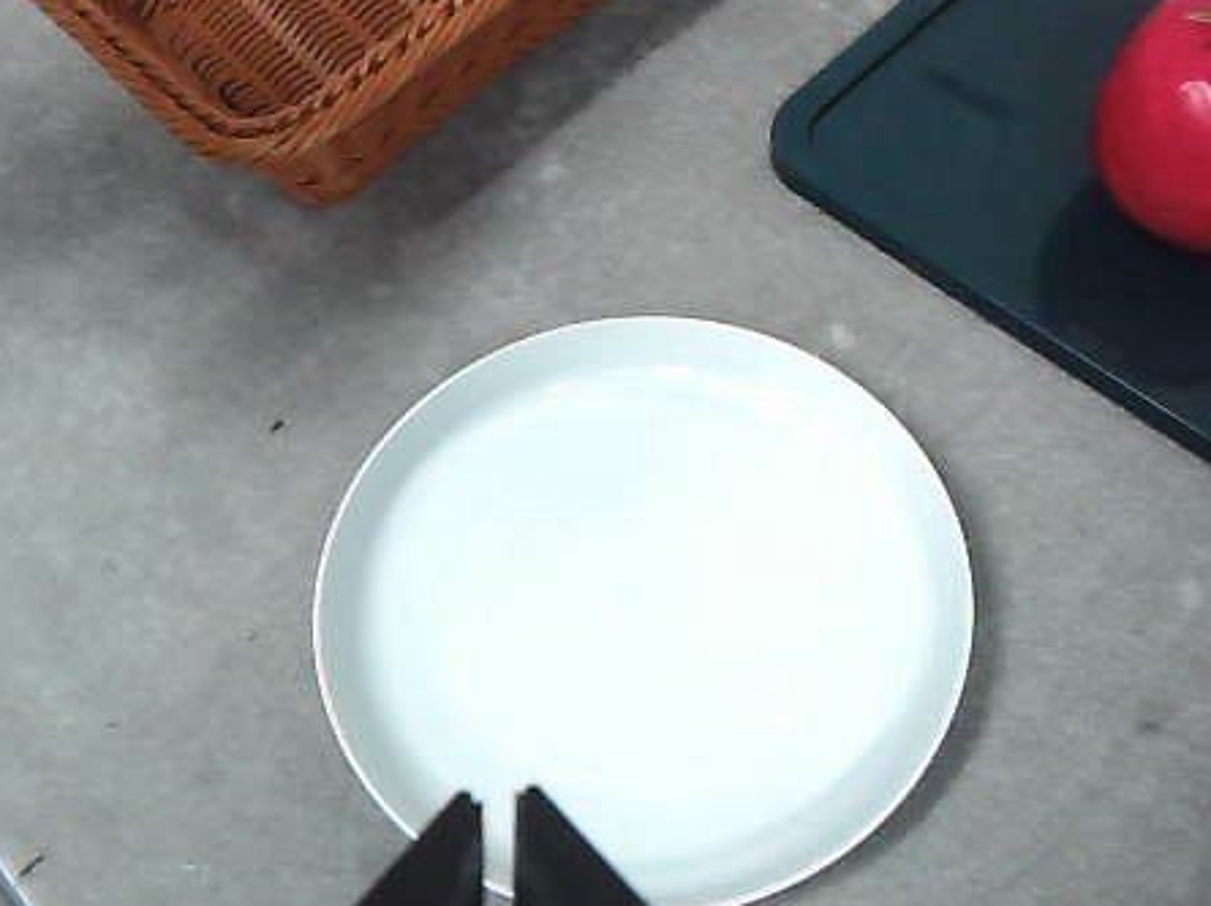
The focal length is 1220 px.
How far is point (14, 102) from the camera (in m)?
0.52
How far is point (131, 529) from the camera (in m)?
0.41
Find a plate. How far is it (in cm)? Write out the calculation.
Position in the image: (649, 578)
Edges: (322, 564), (968, 660)
Apparent span = √((968 − 322)² + (660 − 564)²) = 653 px
Actual span ≈ 18.6 cm
Depth = focal length × actual span / apparent span = 1220 × 18.6 / 653 = 34.8 cm
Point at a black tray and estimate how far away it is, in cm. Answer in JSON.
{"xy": [940, 137], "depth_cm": 41.7}
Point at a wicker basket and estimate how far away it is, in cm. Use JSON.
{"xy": [292, 36], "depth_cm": 49.0}
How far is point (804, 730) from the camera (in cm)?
33.9
